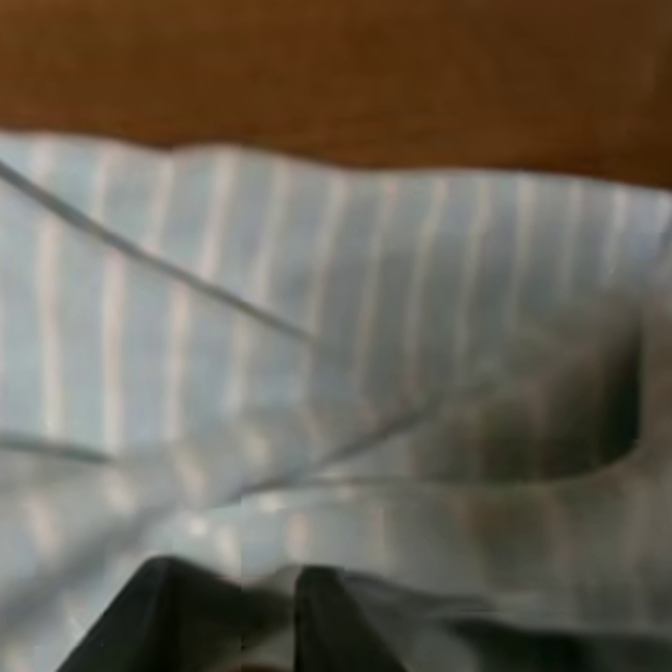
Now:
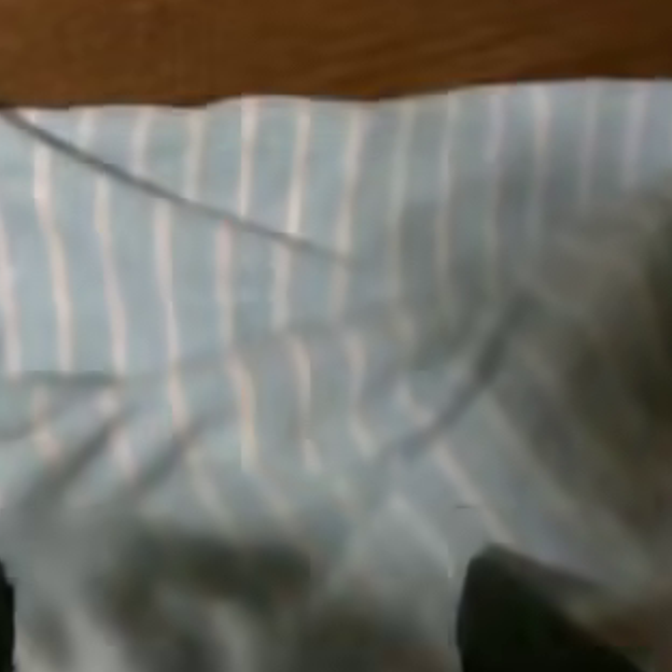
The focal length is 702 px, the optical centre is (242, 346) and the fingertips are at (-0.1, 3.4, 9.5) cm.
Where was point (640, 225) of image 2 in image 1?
[610, 327]
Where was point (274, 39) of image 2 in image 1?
[261, 89]
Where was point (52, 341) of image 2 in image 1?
out of view
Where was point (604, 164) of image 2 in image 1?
[584, 263]
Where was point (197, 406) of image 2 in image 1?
[141, 500]
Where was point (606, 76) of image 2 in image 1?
[590, 176]
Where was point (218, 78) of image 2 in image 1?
[194, 122]
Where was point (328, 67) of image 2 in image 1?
[314, 127]
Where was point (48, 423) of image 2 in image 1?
out of view
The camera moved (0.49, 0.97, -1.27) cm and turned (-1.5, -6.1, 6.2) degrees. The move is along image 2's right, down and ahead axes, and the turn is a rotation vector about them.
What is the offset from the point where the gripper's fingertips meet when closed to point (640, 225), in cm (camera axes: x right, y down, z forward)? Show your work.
Same point in image 1: (610, 327)
Lens distortion: small
Corrected for the turn = (610, 327) rotated by (1.5, 6.1, -6.2) degrees = (706, 260)
Parallax in x = 706 − 640 = 66 px
Pixels from centre = 706 − 242 = 464 px
Depth = (focal length × move right − pixels from centre × move ahead) / parallax = (702 × 0.49 − 464 × (-1.27)) / 66 = (343.98 − (-589.28)) / 66 = 933.26 / 66 = 14.1 cm
Right of the camera = (x − centre x) × depth / focal length = (640 − 242) × 14.1 / 702 = 8.0 cm
Down from the camera = (y − centre y) × depth / focal length = (225 − 346) × 14.1 / 702 = -2.4 cm
Offset = (right, down, depth) − fingertips = (8.0, -2.4, 14.1) − (-0.1, 3.4, 9.5) = (8.1, -5.8, 4.6) cm
Between the fingers? no
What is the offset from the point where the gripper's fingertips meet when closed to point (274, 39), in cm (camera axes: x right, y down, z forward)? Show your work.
Same point in image 1: (261, 89)
Lens distortion: small
Corrected for the turn = (261, 89) rotated by (1.5, 6.1, -6.2) degrees = (307, 62)
Parallax in x = 307 − 274 = 33 px
Pixels from centre = 307 − 242 = 65 px
Depth = (focal length × move right − pixels from centre × move ahead) / parallax = (702 × 0.49 − 65 × (-1.27)) / 33 = (343.98 − (-82.55)) / 33 = 426.53 / 33 = 12.9 cm
Right of the camera = (x − centre x) × depth / focal length = (274 − 242) × 12.9 / 702 = 0.6 cm
Down from the camera = (y − centre y) × depth / focal length = (39 − 346) × 12.9 / 702 = -5.6 cm
Offset = (right, down, depth) − fingertips = (0.6, -5.6, 12.9) − (-0.1, 3.4, 9.5) = (0.7, -9.0, 3.4) cm
Between the fingers? no
